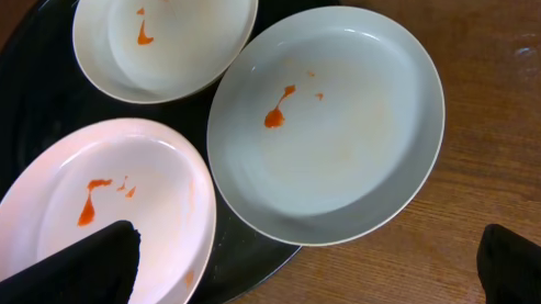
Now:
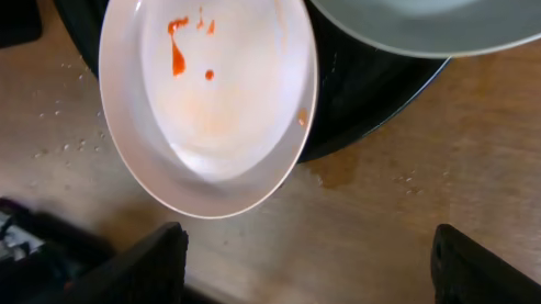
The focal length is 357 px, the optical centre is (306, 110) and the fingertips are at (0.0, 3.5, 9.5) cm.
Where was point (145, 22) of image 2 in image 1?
[66, 176]
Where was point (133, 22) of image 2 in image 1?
[55, 174]
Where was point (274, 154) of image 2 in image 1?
out of view
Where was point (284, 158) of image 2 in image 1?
out of view
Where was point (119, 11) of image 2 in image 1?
[45, 162]
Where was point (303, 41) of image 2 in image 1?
[205, 217]
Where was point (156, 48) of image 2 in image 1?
[68, 200]
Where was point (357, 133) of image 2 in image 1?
[229, 296]
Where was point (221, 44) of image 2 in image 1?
[135, 207]
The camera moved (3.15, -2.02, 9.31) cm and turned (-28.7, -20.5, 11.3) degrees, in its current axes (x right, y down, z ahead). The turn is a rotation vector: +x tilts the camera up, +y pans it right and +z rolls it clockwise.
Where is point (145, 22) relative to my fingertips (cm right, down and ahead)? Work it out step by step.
Match in image 1: (66, 176)
Lens distortion: small
Corrected for the turn = (66, 176) rotated by (28.7, 20.5, -11.3) degrees = (219, 24)
Shift in x = 219 − 145 = 74 px
Pixels from centre = 219 − 306 = -87 px
Depth = (focal length × move right − pixels from centre × move ahead) ÷ shift = (357 × 3.15 − (-87) × 9.31) ÷ 74 = (1124.55 − (-809.97)) ÷ 74 = 1934.52 ÷ 74 = 26.1 cm
Right of the camera = (x − centre x) × depth ÷ focal length = (145 − 306) × 26.1 ÷ 357 = -11.8 cm
Down from the camera = (y − centre y) × depth ÷ focal length = (22 − 110) × 26.1 ÷ 357 = -6.4 cm
From the fingertips = (right, down, depth) − fingertips = (-11.8, -6.4, 26.1) − (0.0, 3.5, 9.5) = (-11.8, -9.9, 16.6) cm
Between the fingers? no
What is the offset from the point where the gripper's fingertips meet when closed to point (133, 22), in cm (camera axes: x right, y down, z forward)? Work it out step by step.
Match in image 1: (55, 174)
Lens distortion: small
Corrected for the turn = (55, 174) rotated by (28.7, 20.5, -11.3) degrees = (210, 25)
Shift in x = 210 − 133 = 77 px
Pixels from centre = 210 − 306 = -96 px
Depth = (focal length × move right − pixels from centre × move ahead) ÷ shift = (357 × 3.15 − (-96) × 9.31) ÷ 77 = (1124.55 − (-893.76)) ÷ 77 = 2018.31 ÷ 77 = 26.2 cm
Right of the camera = (x − centre x) × depth ÷ focal length = (133 − 306) × 26.2 ÷ 357 = -12.7 cm
Down from the camera = (y − centre y) × depth ÷ focal length = (22 − 110) × 26.2 ÷ 357 = -6.5 cm
From the fingertips = (right, down, depth) − fingertips = (-12.7, -6.5, 26.2) − (0.0, 3.5, 9.5) = (-12.7, -10.0, 16.7) cm
Between the fingers? no
